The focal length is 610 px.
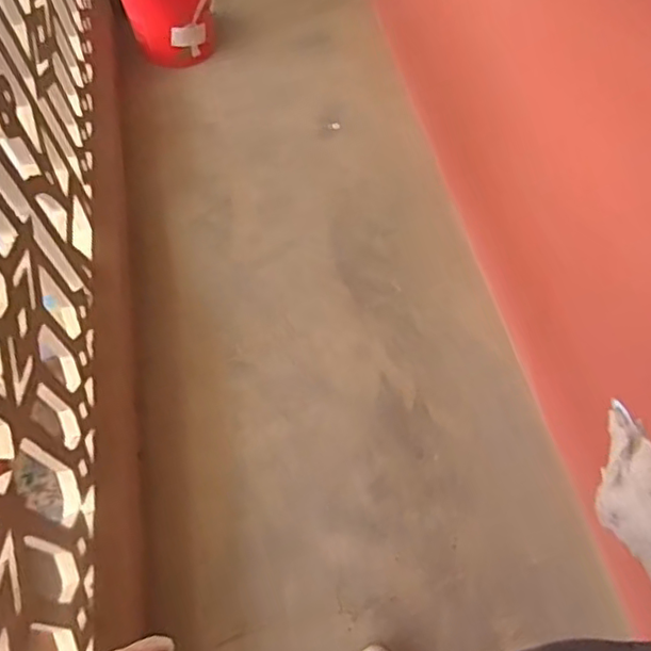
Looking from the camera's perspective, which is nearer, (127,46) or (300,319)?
(300,319)

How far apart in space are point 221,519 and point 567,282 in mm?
1013

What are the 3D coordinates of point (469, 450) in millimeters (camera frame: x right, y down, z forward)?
(385, 322, 1589)

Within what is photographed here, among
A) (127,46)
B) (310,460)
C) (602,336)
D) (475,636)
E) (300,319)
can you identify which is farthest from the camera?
(127,46)

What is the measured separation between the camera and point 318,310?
1.84 meters

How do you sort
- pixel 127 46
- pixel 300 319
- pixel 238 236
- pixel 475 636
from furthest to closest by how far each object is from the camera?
1. pixel 127 46
2. pixel 238 236
3. pixel 300 319
4. pixel 475 636

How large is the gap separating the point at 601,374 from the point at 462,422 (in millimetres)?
442

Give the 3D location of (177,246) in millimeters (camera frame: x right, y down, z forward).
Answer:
(-455, -259, 1969)

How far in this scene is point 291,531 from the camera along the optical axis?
152.7cm

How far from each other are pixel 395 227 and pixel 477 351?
0.65m

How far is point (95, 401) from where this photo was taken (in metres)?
1.53

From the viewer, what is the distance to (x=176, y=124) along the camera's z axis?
235.4 cm

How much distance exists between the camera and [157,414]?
5.316 feet

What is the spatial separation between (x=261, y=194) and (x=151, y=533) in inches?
47.24

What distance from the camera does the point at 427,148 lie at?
220.2cm

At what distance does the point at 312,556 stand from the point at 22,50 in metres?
1.40

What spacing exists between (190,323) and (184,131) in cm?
93.2

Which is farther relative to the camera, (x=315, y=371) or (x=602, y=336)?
(x=315, y=371)

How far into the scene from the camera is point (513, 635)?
55.15 inches

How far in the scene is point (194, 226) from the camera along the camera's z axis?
2054 millimetres

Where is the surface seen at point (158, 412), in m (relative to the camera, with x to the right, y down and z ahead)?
(-0.410, 0.211, 1.622)

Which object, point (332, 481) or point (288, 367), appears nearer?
point (332, 481)

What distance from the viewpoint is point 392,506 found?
1542mm
